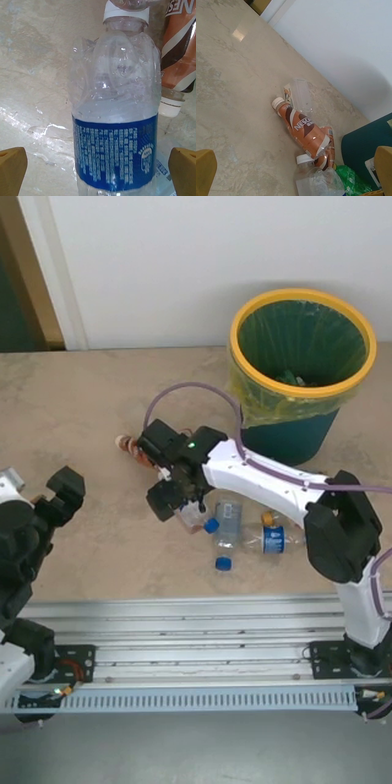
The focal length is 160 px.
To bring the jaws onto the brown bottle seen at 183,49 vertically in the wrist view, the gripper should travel 48 mm up.
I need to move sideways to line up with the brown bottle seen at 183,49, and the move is 71 mm right.
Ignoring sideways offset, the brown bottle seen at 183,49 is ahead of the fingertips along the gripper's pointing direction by 70 mm.
